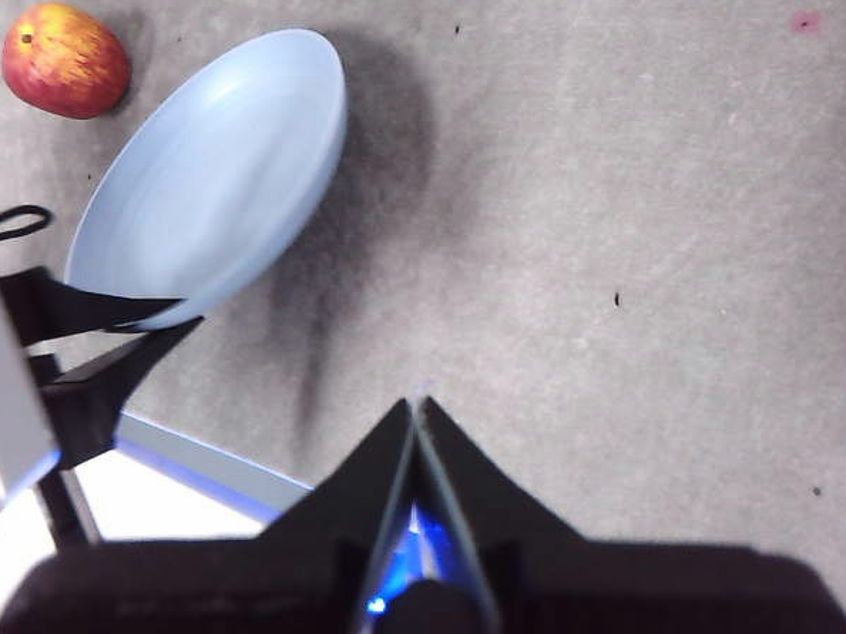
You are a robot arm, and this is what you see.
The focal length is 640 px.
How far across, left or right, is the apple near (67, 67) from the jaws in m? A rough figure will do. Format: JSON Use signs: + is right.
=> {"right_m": -0.23}
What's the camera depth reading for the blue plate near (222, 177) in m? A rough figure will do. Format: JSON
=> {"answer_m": 0.37}
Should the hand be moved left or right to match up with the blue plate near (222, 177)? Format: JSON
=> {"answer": "left"}
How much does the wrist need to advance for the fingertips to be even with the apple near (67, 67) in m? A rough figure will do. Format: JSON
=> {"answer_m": 0.33}
